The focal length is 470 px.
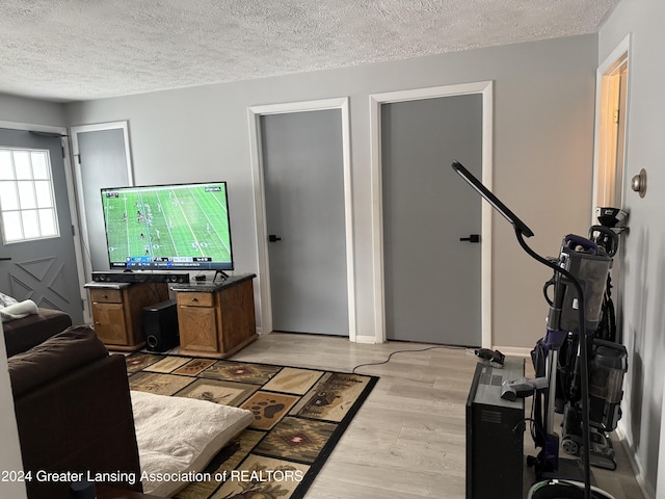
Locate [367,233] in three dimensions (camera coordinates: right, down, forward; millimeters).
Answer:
(297, -137, 4027)

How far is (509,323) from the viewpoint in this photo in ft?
12.2

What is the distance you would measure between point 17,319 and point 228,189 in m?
1.98

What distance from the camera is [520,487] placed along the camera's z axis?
1.87 metres

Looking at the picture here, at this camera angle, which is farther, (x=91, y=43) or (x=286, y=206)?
(x=286, y=206)

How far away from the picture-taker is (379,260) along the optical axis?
4008 millimetres

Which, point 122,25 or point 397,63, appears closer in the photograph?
point 122,25

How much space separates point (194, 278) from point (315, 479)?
7.62ft

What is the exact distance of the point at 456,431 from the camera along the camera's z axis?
8.66 ft

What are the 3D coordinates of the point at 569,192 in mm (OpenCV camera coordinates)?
(1739, -415, 3455)

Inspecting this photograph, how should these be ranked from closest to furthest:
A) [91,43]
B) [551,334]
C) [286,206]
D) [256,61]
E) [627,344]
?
[551,334], [627,344], [91,43], [256,61], [286,206]

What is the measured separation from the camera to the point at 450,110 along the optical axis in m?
3.70

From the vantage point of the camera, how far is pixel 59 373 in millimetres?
1691

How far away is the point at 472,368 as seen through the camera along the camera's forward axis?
11.5 feet

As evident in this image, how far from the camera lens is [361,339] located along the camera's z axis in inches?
164

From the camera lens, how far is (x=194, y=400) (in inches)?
113

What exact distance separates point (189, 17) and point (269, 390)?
239 cm

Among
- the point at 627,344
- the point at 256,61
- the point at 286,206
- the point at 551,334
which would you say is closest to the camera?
the point at 551,334

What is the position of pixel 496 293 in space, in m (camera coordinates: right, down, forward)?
(1.29, 0.35, 3.73)

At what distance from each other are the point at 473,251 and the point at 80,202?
4.08 m

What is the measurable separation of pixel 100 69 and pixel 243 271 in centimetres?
204

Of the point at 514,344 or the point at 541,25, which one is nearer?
the point at 541,25

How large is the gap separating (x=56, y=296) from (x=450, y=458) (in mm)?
4263
